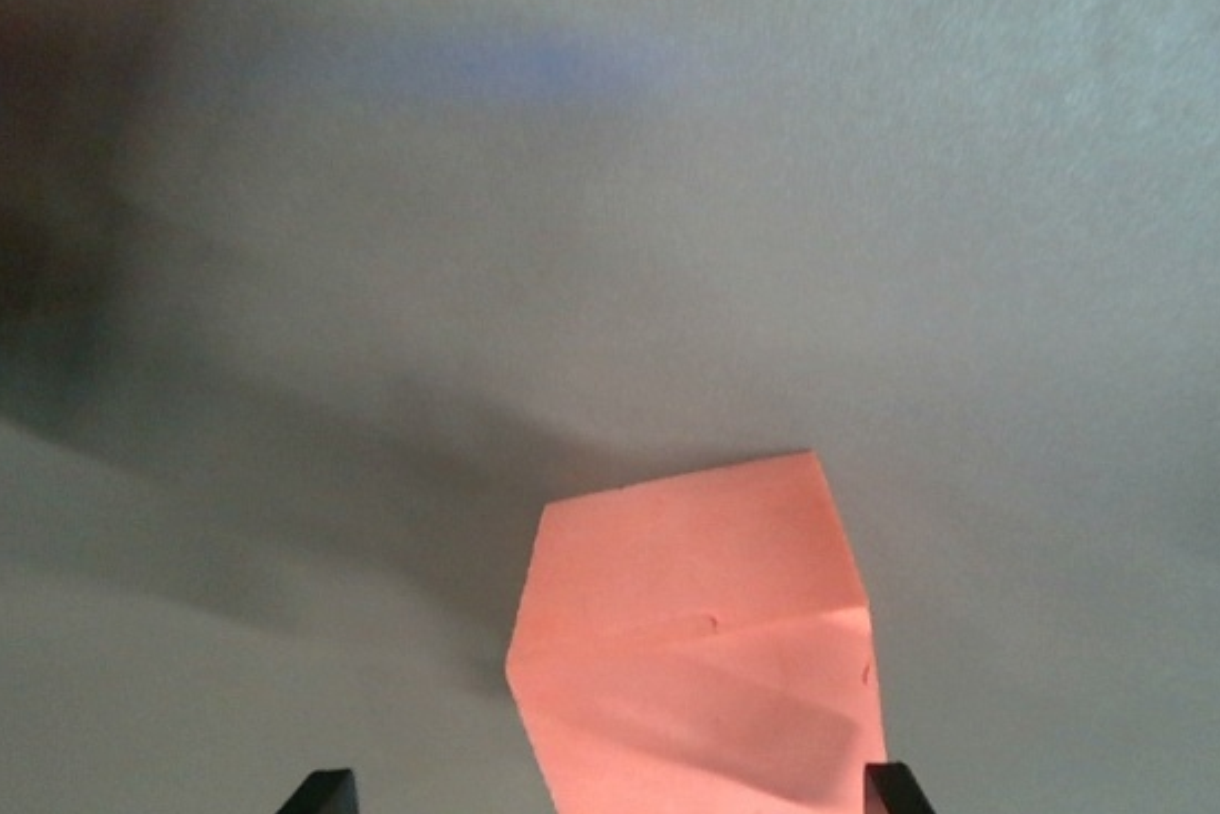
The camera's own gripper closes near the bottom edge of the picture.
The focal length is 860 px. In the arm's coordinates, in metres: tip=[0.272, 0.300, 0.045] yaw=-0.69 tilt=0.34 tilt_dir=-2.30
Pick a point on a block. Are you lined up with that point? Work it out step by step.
Block: at (693, 677)
Going straight down, the gripper lands at: (614, 777)
Gap right in the image ~ 0.014 m
Gap up in the image ~ 0.032 m
Image right, in the arm's axes = (cos(yaw), sin(yaw)) = (cos(-0.69), sin(-0.69)) = (0.771, -0.637)
Image up, in the arm's axes = (-sin(yaw), cos(yaw)) = (0.637, 0.771)
Move = gap right * image right + gap up * image up = 0.014 * (0.771, -0.637) + 0.032 * (0.637, 0.771) = (0.031, 0.016) m
Target = tip + move = (0.272, 0.300) + (0.031, 0.016) = (0.303, 0.316) m
Distance to move = sqrt(0.031**2 + 0.016**2) = 0.035 m
Lined up (within 0.02 m)? 0.035 >= 0.02, so no
